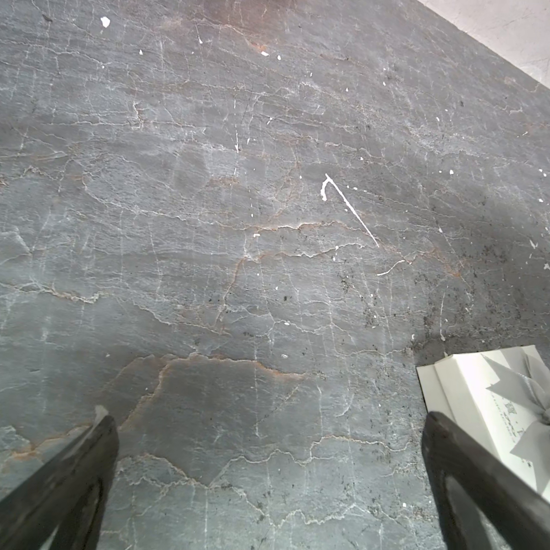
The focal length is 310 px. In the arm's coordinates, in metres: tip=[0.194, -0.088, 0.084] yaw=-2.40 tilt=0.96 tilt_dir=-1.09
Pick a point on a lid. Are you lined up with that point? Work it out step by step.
Lid: at (508, 419)
Spot straight below the gripper: (221, 430)
Error right in the picture: about 0.158 m
Error up in the picture: about 0.003 m
Picture right, in the arm's axes = (cos(yaw), sin(yaw)) = (cos(-2.40), sin(-2.40)) = (-0.737, -0.675)
Picture up, in the arm's axes = (-sin(yaw), cos(yaw)) = (0.675, -0.737)
Move = error right * picture right + error up * picture up = 0.158 * (-0.737, -0.675) + 0.003 * (0.675, -0.737) = (-0.114, -0.109) m
New position = tip + move = (0.194, -0.088) + (-0.114, -0.109) = (0.080, -0.197) m
Length of the move = sqrt((-0.114)^2 + (-0.109)^2) = 0.158 m
Lined up (within 0.02 m)? 0.158 >= 0.02, so no
